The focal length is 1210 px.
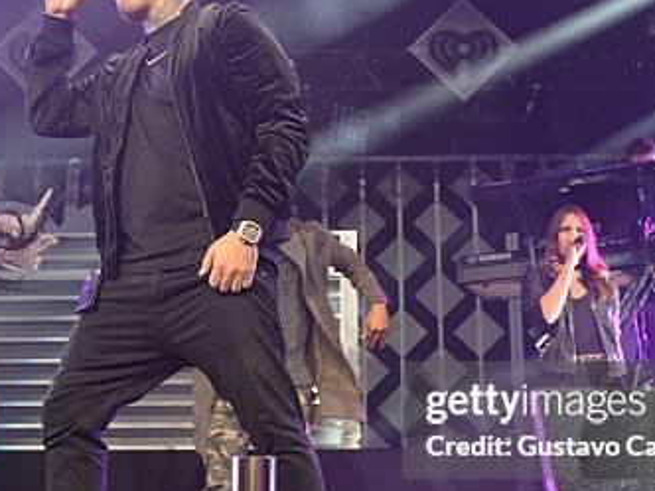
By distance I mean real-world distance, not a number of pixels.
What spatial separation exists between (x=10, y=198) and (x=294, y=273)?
4.87 m

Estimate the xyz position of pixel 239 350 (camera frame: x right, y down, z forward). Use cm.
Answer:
(-21, 24, 281)

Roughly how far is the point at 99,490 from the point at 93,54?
20.0 ft

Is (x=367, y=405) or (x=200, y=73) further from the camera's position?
(x=367, y=405)

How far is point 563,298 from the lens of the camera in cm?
559

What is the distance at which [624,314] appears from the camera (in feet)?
21.9

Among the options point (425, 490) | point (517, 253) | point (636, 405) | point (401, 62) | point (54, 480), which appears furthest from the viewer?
point (401, 62)

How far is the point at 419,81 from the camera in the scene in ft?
28.9

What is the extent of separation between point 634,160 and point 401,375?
2.82m

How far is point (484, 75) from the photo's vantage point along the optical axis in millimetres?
8538

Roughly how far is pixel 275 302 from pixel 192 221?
0.28 meters

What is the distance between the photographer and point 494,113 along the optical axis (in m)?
9.28

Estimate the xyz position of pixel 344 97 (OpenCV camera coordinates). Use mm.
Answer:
(123, -1094, 8977)

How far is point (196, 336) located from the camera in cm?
284

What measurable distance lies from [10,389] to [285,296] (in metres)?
3.95

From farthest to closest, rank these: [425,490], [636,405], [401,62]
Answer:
[401,62] → [425,490] → [636,405]

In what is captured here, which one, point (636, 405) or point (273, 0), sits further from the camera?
point (273, 0)

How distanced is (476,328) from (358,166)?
5.22ft

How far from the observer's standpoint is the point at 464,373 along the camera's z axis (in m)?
8.58

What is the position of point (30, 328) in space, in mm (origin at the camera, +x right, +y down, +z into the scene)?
(-2205, 615, 8905)

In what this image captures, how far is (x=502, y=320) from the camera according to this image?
9.32 meters

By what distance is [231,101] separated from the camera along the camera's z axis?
305 cm

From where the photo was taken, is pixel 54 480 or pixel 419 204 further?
pixel 419 204
